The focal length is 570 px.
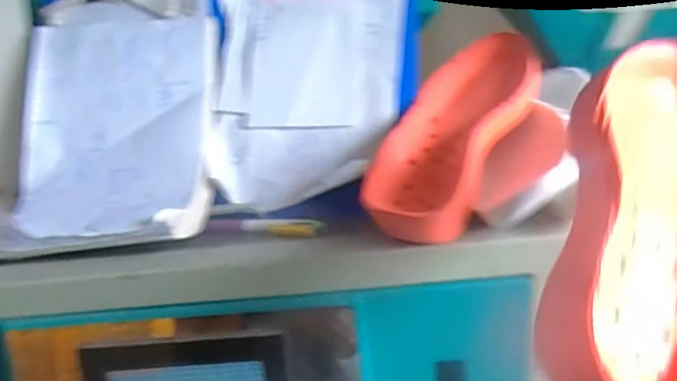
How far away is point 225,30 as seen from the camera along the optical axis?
2.384ft

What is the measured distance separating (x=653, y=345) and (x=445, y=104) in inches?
15.16

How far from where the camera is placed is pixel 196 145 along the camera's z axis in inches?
26.22

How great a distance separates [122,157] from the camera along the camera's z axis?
2.205ft

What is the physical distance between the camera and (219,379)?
0.57m

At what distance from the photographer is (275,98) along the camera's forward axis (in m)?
0.68

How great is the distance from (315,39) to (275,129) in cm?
12.7

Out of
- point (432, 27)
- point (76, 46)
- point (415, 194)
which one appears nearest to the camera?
point (415, 194)

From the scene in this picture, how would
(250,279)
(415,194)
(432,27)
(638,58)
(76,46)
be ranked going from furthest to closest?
(432,27) > (76,46) > (250,279) > (415,194) > (638,58)

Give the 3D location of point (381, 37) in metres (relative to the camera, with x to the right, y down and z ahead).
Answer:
(0.051, -0.183, 0.683)

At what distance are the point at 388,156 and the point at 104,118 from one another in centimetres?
35.6

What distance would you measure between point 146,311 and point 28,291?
0.387 ft

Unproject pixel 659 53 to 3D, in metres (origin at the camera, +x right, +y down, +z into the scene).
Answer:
(0.233, -0.099, 0.415)

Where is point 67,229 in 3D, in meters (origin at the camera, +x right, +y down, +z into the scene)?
(-0.286, 0.041, 0.604)

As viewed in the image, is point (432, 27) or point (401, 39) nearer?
point (401, 39)

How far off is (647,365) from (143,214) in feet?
1.58

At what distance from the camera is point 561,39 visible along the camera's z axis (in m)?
0.84

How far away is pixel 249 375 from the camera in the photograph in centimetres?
56.9

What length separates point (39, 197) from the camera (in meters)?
0.66

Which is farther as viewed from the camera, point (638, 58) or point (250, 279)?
point (250, 279)

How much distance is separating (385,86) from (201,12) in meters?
0.27

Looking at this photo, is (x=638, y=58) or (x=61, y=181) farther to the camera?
(x=61, y=181)

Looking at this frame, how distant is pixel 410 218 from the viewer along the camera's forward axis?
0.54 m
